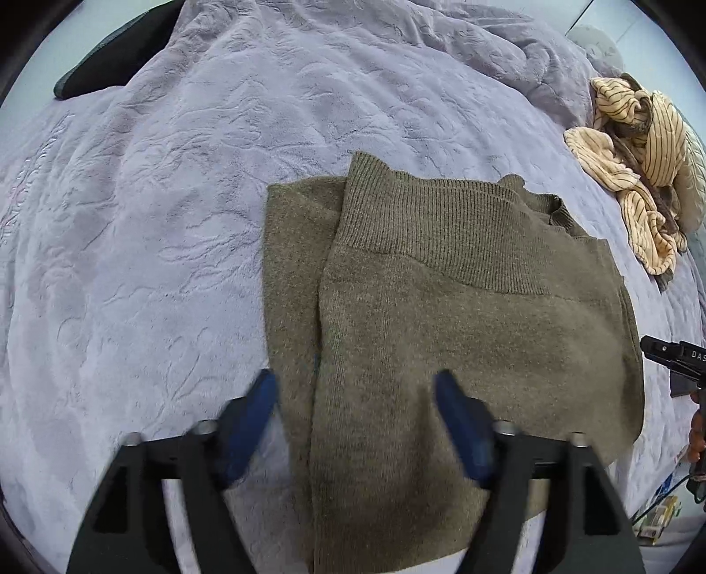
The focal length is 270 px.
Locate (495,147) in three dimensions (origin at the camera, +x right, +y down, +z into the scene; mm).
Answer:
(154, -167, 233)

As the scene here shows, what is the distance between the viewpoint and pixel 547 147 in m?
0.28

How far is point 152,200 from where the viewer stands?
0.450 feet

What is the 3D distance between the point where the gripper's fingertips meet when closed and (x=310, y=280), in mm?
56

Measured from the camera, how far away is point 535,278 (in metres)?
0.17

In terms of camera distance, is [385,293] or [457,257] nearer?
[385,293]

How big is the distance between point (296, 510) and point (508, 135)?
1.364ft

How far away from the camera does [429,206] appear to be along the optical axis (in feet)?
0.53

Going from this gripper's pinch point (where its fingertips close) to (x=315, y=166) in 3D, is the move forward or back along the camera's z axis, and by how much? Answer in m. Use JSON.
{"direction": "forward", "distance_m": 0.040}

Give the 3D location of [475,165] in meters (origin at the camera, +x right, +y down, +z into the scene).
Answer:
(0.114, -0.128, 0.215)

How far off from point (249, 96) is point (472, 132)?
225mm

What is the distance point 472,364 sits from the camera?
0.14 m

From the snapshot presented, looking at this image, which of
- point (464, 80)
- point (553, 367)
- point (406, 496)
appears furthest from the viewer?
point (464, 80)

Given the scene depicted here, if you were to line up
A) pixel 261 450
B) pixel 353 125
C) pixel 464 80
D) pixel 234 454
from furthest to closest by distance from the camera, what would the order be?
pixel 464 80, pixel 353 125, pixel 261 450, pixel 234 454

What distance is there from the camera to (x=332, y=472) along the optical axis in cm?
10.1

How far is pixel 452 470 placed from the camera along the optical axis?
0.346 ft

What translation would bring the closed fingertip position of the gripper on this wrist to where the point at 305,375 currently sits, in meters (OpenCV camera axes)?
(-0.025, 0.003, 0.002)

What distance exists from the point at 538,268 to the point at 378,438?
16.7 cm

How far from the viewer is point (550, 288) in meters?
0.17

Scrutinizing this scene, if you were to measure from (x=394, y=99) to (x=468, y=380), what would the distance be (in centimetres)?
25.8

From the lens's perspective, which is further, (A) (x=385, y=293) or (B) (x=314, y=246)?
(B) (x=314, y=246)

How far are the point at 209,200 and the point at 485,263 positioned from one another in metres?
0.18

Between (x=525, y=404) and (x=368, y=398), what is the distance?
0.11 m

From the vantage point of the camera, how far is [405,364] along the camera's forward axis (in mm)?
122

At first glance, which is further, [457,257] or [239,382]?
[457,257]

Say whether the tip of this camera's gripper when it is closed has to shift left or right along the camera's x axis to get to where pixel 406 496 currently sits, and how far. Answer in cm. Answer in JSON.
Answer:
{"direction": "right", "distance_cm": 2.5}

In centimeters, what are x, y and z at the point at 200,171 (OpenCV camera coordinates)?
(-10.5, -8.9, 14.9)
